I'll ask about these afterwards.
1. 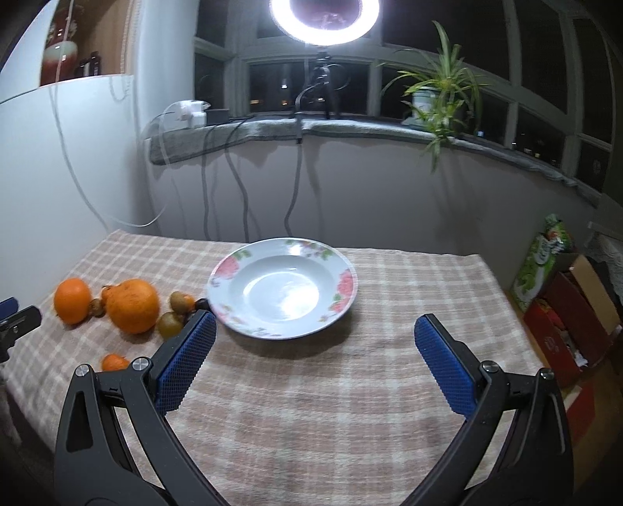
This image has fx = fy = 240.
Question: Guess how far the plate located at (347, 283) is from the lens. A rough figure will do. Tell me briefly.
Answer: It's 28 cm away.

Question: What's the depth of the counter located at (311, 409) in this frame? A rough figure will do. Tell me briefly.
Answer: Close to 18 cm.

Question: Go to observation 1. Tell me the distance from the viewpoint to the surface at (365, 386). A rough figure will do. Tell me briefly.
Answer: I'd say 20 cm.

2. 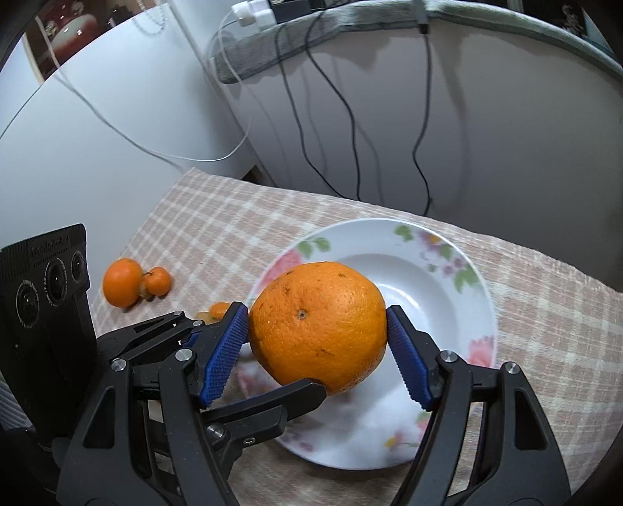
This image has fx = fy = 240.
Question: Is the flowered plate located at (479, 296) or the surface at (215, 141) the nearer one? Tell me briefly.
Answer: It's the flowered plate located at (479, 296).

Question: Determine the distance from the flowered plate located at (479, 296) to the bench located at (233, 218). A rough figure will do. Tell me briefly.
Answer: Straight line: 28 cm.

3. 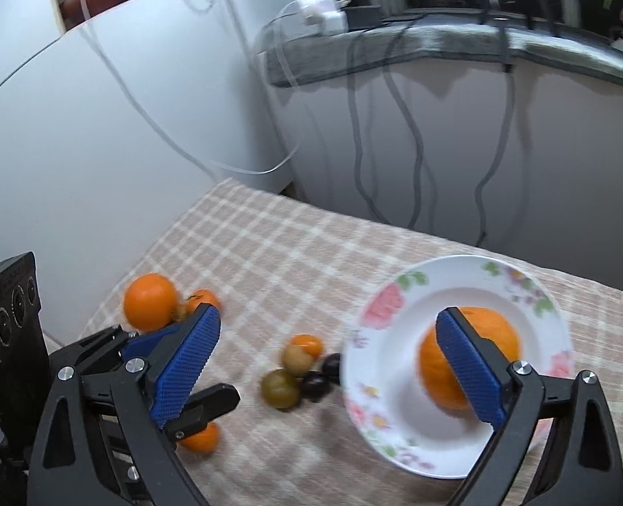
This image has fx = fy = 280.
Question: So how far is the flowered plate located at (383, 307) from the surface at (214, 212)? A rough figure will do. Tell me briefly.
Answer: Straight line: 32 cm.

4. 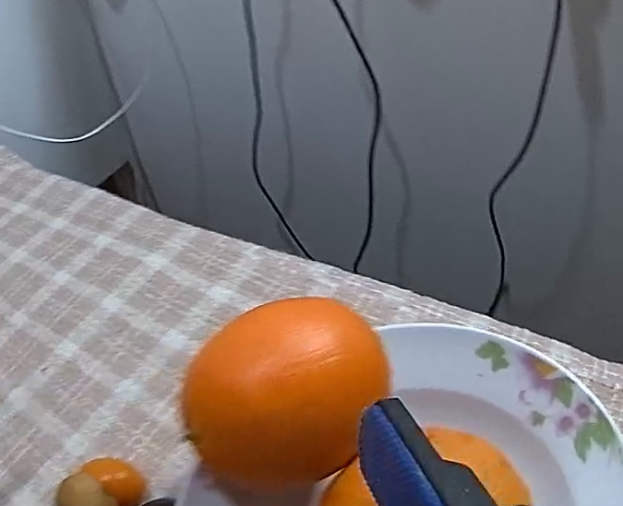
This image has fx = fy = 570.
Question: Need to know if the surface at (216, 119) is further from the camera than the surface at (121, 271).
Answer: Yes.

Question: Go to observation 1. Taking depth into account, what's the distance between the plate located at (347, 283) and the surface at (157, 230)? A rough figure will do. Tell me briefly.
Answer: Best guess: 64 cm.

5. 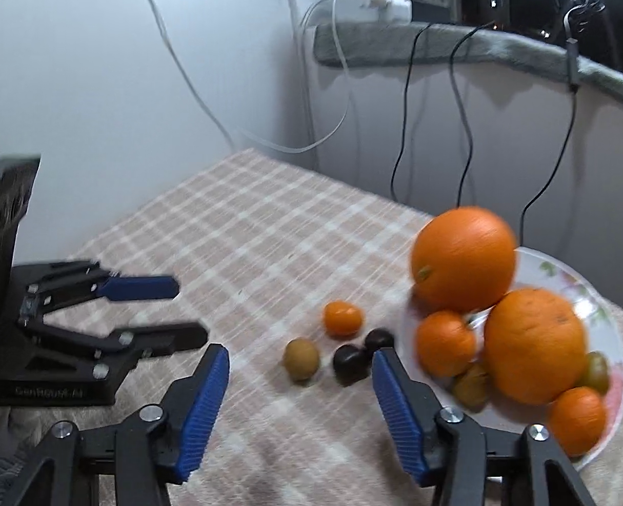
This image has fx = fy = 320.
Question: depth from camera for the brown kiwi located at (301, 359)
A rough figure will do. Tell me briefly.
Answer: Depth: 18 cm.

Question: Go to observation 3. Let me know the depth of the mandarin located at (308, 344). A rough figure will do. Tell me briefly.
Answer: About 22 cm from the camera.

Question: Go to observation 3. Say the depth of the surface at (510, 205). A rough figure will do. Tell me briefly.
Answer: I'd say 36 cm.

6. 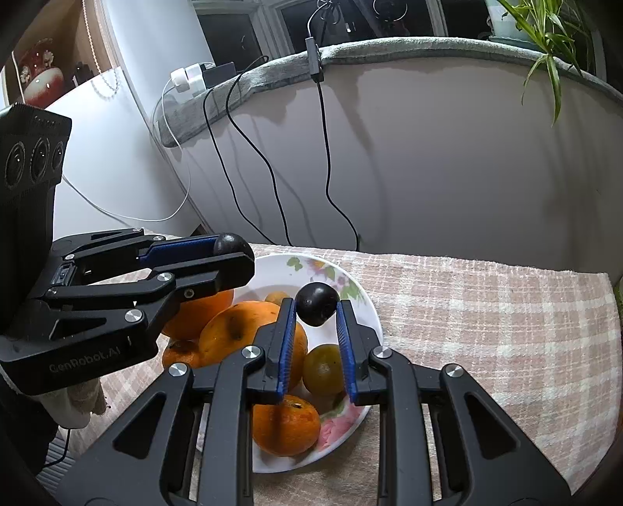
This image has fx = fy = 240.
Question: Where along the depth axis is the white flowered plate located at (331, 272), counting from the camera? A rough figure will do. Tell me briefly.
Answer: 19 cm.

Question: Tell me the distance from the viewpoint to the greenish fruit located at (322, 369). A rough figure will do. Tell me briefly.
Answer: It's 12 cm away.

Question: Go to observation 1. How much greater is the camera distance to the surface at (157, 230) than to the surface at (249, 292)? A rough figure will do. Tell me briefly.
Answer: It's 34 cm deeper.

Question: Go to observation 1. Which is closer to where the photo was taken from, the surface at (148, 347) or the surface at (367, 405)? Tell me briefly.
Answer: Looks like the surface at (367, 405).

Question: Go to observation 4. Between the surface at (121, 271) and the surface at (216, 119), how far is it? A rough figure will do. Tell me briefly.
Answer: Just about 27 cm.

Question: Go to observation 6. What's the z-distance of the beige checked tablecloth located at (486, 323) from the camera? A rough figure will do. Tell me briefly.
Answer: Depth: 15 cm.

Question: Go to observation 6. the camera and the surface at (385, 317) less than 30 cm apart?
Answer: Yes.

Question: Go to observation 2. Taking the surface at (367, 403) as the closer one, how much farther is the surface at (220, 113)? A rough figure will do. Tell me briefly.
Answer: Around 34 cm deeper.

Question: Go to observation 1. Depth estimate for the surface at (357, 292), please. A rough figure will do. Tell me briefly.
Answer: It's about 31 cm away.

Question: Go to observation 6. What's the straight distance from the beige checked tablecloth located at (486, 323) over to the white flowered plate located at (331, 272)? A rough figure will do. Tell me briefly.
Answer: 13 cm or so.

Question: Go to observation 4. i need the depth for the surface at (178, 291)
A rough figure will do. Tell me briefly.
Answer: 32 cm, roughly.

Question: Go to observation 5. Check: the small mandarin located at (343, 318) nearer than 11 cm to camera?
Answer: No.

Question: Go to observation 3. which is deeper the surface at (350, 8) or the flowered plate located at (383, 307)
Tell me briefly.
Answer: I'd go with the surface at (350, 8).

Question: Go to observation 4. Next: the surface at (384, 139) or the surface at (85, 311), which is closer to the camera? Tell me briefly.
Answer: Should be the surface at (85, 311).

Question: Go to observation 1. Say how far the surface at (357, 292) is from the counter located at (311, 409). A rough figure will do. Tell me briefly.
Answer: Estimated: 17 cm.

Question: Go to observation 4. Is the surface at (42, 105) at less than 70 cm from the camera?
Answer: Yes.

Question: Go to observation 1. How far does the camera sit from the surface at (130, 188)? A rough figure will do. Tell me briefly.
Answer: Looks like 49 cm.

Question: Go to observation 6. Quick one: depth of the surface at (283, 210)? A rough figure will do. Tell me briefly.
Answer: About 50 cm.

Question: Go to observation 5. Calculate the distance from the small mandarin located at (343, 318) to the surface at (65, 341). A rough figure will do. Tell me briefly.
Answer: approx 17 cm

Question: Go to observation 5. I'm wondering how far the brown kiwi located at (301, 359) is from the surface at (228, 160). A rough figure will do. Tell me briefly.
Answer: They're about 38 cm apart.

